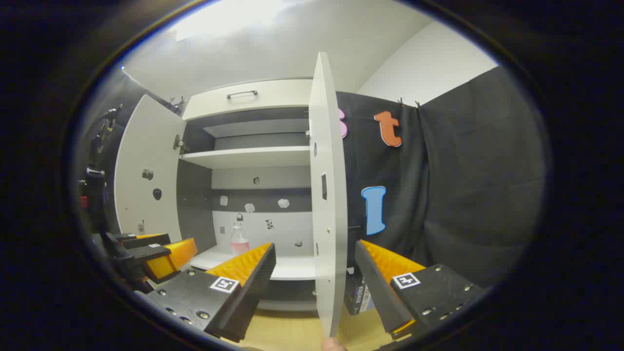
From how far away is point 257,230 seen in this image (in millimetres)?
637

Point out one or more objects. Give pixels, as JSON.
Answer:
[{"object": "small dark box", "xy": [358, 295]}, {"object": "bottle", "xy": [239, 241]}]

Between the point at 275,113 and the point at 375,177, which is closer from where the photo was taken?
the point at 275,113

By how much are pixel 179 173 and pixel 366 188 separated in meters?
0.839

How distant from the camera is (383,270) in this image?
0.282 feet

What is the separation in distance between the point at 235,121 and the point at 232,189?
343mm

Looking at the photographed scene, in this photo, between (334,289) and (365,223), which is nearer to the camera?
(334,289)

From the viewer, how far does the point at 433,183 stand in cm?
71.0

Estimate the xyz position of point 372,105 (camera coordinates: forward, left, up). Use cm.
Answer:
(82.9, -38.6, 53.3)

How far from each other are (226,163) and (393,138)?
87.2 cm

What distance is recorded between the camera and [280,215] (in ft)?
2.130

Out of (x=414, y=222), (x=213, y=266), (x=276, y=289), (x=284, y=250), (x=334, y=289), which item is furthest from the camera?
(x=414, y=222)

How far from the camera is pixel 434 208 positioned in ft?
2.246

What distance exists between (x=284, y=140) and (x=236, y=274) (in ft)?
2.108

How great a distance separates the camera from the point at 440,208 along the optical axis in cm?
64.3

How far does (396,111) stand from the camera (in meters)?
0.819

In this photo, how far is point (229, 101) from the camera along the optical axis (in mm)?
417

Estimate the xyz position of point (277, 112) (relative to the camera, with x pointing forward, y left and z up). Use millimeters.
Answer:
(470, 116, 253)
